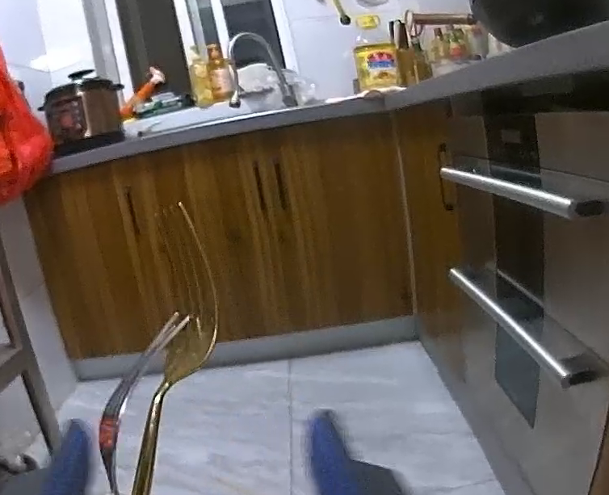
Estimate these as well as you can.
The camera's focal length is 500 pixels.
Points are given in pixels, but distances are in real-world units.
the point at (49, 41) distance from the point at (275, 320) = 145 cm
deeper object, the point at (132, 341) vs the point at (287, 90) = The point at (287, 90)
the point at (361, 401) distance to camera = 133 cm
the point at (287, 90) ↔ the point at (375, 383) distance = 111 cm
depth at the point at (49, 41) = 174 cm
lens-to-point at (289, 433) distance = 122 cm
the point at (375, 383) camera range = 141 cm
point-to-point distance the point at (132, 341)–the point at (289, 433) = 68 cm
